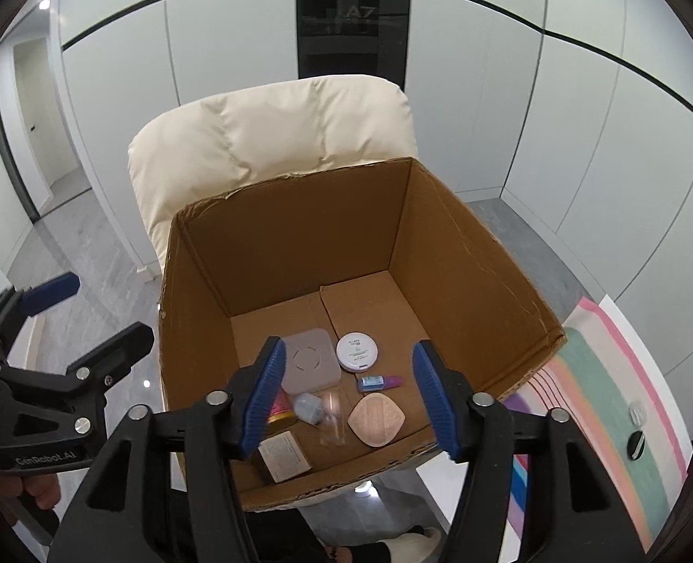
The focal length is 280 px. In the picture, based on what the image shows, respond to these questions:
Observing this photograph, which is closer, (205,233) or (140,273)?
(205,233)

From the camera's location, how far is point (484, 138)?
105.8 centimetres

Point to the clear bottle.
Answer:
(332,420)

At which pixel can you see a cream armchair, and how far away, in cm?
[277, 131], 40.5 cm

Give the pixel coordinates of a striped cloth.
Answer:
(596, 394)

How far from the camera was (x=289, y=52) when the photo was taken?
1.975ft

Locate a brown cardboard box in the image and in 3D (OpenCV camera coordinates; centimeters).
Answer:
(437, 240), at (11.2, -5.0, 33.1)

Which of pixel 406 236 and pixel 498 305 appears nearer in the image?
pixel 498 305

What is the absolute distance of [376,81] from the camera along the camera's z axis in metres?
0.414

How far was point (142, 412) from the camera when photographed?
0.202 feet

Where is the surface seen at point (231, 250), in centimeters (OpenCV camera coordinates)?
(-13.9, -3.6, 31.8)

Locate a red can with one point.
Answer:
[280,406]

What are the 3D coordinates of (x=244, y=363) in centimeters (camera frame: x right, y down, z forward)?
(-14.6, 11.8, 37.1)

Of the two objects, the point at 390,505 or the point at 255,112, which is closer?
the point at 255,112

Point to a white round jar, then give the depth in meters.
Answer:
(357,351), 0.366 meters

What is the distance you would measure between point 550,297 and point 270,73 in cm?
133.5

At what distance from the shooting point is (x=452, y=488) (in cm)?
23.7

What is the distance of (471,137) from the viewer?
1042mm

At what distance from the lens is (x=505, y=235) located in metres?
1.197

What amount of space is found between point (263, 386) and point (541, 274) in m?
1.316

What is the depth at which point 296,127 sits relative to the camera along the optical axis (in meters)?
0.414

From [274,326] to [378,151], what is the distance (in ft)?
1.115

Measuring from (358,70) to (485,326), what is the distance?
85.0 cm
